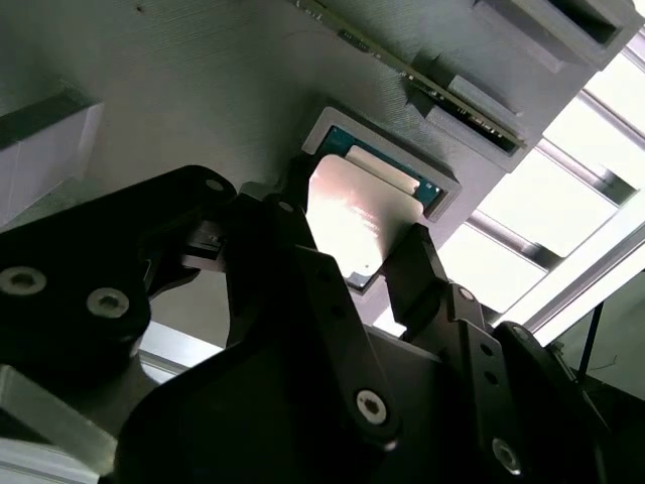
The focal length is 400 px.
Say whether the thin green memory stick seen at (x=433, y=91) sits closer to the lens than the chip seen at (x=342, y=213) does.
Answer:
Yes
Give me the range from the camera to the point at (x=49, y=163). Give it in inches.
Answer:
5.0 inches
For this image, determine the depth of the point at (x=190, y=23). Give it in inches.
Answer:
4.9 inches
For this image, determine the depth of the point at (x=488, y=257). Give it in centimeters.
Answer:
18.1 centimeters
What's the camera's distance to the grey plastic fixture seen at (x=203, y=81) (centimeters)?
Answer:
13.4 centimeters
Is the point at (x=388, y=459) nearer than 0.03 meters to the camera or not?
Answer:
No
